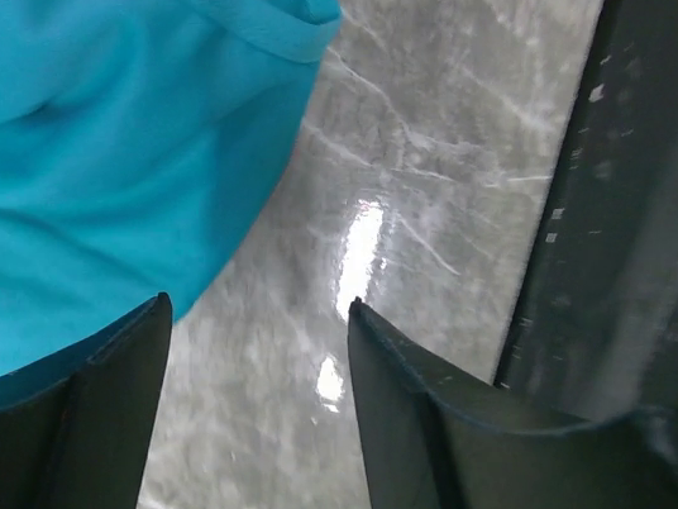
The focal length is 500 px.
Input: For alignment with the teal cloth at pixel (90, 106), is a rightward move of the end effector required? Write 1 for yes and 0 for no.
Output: 0
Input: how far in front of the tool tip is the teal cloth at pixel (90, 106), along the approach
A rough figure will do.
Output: 8 centimetres from the fingertips.
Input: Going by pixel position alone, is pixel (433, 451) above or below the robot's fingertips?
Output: In the photo, pixel (433, 451) is below the robot's fingertips.
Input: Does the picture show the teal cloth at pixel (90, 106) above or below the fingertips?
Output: In the picture, the teal cloth at pixel (90, 106) is above the fingertips.
